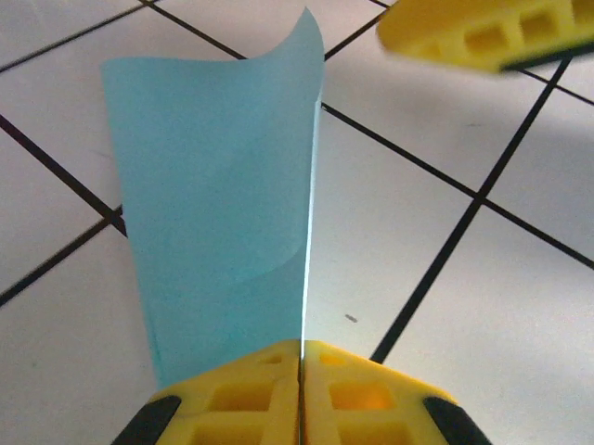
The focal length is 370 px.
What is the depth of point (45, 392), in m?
0.100
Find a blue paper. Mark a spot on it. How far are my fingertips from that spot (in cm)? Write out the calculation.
Where the fingertips would meet: pixel (300, 358), depth ≈ 9.4 cm
Blue paper: pixel (213, 138), depth ≈ 15.2 cm
Ahead = object depth − fingertip depth = 15.2 − 9.4 = 5.8 cm
Right of the fingertips ≈ -3.5 cm
Down from the fingertips ≈ -7.0 cm
Distance = √(ahead² + right² + down²) = √(5.8² + (-3.5)² + (-7.0)²) = 9.7 cm
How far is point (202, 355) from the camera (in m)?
0.108
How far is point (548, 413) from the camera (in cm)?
10.7
